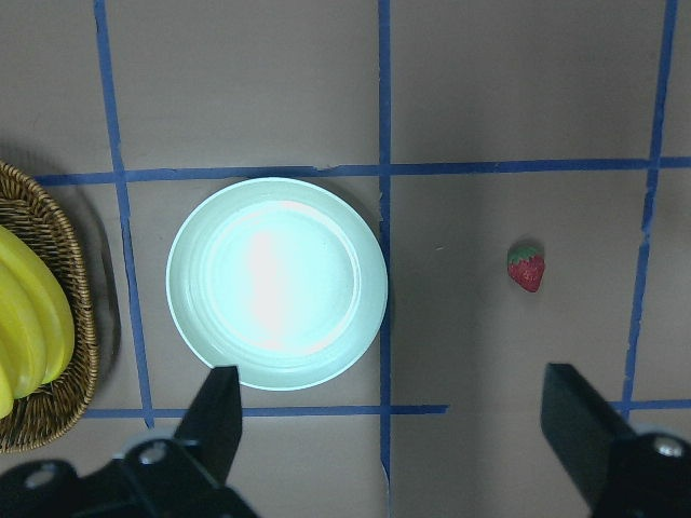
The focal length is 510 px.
distance camera to the strawberry:
44.2 cm.
the plate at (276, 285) approach depth from the fingertips:
30.5 cm.
side shift to align with the strawberry:
13.3 cm to the right.
lateral correction for the plate:
Left.
